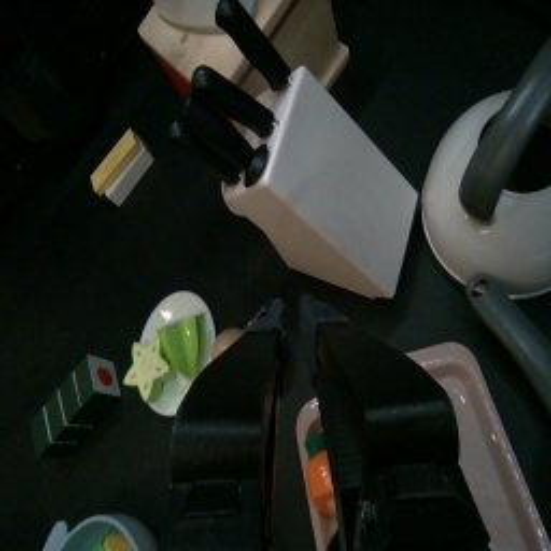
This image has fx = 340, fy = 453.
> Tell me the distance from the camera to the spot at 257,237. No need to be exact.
348 mm
